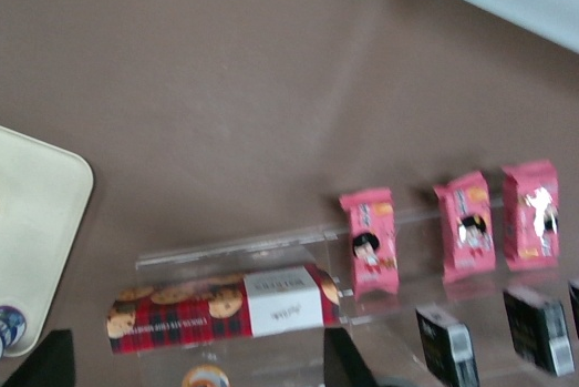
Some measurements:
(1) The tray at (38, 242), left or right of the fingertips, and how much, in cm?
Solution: 23.1 to the left
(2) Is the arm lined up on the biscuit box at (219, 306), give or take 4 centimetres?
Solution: no
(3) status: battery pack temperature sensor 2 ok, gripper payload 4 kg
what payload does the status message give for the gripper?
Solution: the gripper payload is given as 4 kg.
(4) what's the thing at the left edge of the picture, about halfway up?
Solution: a pale tray with rounded corners
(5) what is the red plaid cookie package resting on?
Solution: a clear plastic stand
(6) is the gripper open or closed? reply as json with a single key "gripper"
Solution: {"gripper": "open"}
